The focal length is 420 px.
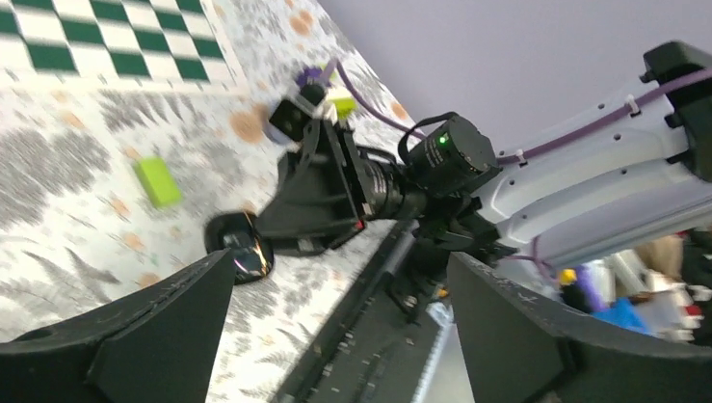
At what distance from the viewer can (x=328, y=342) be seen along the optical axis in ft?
1.52

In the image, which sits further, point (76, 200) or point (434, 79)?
point (434, 79)

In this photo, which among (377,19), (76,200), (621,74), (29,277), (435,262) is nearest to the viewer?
(29,277)

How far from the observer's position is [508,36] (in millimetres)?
714

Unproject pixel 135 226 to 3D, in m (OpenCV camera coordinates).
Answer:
(-0.205, 0.023, 0.377)

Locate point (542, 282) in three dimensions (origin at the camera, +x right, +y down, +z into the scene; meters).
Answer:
(0.390, 0.170, 0.870)

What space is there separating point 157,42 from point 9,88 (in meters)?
0.17

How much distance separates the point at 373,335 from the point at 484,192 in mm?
222

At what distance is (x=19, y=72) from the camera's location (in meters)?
0.37

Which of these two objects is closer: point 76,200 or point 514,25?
point 76,200

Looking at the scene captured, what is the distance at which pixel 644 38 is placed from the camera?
63.8 cm

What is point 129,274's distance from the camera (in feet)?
1.16

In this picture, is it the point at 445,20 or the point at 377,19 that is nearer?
the point at 445,20

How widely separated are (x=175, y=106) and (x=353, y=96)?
0.33 m

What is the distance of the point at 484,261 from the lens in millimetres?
524

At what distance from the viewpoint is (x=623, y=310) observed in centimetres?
79.3

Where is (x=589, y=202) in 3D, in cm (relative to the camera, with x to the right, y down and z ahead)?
(24.4, 0.2, 43.8)

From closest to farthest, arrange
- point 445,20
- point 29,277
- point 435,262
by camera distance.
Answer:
point 29,277 < point 435,262 < point 445,20

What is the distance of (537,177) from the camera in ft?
1.29

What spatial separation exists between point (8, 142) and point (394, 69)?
0.65 metres

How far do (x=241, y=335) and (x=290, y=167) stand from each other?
0.560 feet

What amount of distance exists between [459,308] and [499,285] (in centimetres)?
3.3

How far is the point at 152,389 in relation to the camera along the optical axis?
0.09 meters
